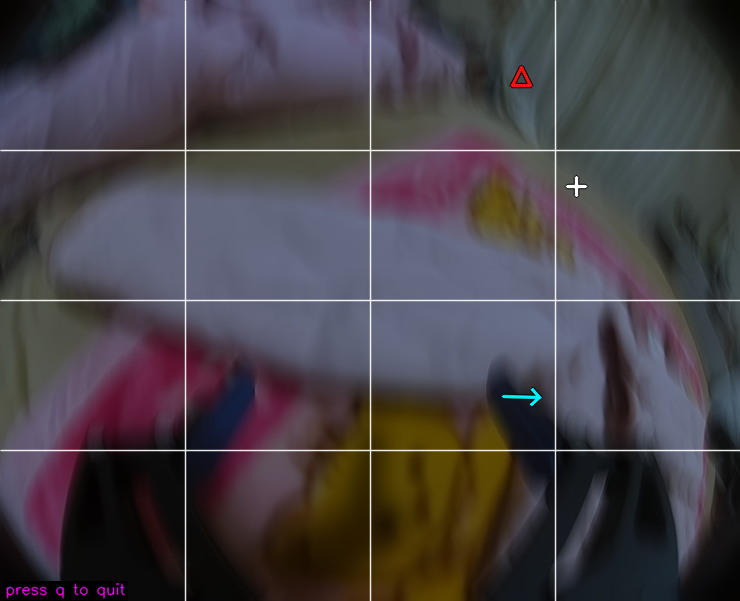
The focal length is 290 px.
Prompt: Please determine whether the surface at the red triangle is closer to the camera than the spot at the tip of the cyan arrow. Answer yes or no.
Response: No

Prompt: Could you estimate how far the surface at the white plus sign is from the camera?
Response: About 78.2 centimeters

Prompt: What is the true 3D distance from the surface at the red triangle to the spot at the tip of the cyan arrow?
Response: About 258.7 centimeters

